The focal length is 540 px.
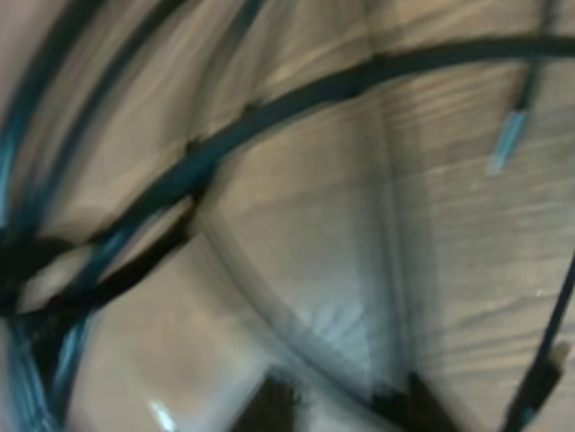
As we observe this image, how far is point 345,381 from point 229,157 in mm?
204

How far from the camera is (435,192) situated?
0.277 m

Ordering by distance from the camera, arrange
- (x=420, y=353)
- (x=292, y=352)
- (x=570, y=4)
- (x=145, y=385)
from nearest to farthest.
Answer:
(x=570, y=4)
(x=420, y=353)
(x=292, y=352)
(x=145, y=385)

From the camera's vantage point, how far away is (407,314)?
0.342m

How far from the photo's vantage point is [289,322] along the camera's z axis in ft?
1.492

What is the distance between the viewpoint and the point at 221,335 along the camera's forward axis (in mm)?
568

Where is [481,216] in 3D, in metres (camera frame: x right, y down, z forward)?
(0.100, 0.000, 0.263)

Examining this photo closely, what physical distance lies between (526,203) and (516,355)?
0.333 feet

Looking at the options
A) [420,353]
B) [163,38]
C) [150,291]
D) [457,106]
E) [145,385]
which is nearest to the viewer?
[457,106]

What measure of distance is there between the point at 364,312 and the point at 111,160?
1.000 feet

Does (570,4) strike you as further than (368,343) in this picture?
No

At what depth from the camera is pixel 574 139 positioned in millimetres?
210

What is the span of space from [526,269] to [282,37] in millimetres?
183

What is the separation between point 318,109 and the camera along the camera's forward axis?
0.309 metres

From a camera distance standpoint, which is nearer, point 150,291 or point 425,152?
point 425,152

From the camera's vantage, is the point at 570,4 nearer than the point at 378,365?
Yes

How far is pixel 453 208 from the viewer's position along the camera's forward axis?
0.273 meters

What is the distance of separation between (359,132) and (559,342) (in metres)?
0.155

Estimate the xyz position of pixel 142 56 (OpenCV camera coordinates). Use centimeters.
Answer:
(-10.6, -11.9, 41.1)

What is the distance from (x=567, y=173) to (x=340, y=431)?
0.353 meters

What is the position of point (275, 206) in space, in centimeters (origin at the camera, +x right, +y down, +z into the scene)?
(-0.7, -0.7, 38.6)

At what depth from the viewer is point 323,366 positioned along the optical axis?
1.487 feet

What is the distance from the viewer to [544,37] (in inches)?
7.84
